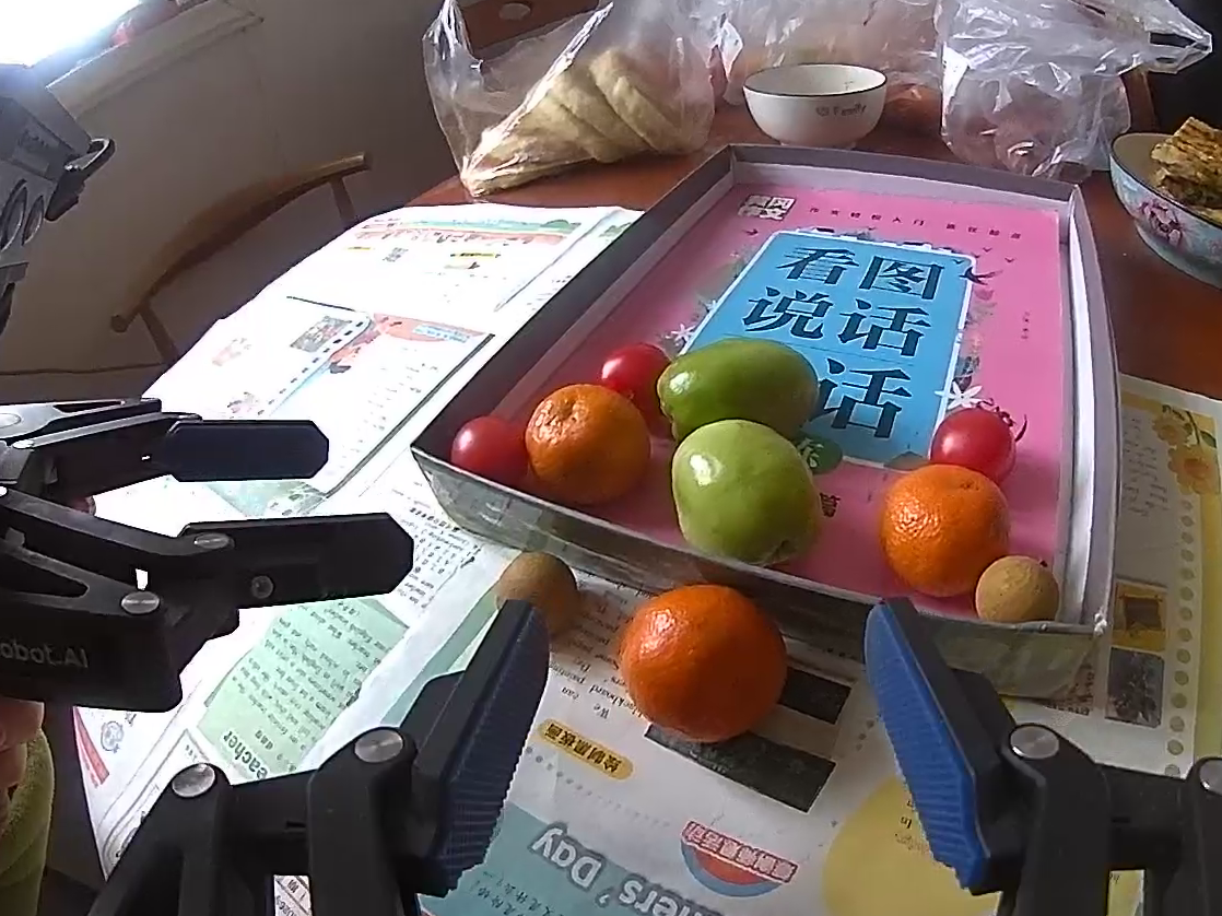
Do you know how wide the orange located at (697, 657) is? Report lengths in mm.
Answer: About 41 mm.
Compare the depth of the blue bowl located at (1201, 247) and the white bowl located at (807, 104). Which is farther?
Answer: The white bowl is further away.
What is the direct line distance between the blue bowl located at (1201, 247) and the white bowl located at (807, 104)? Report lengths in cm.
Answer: Best guess: 29 cm.
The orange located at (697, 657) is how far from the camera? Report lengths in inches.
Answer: The depth is 6 in.
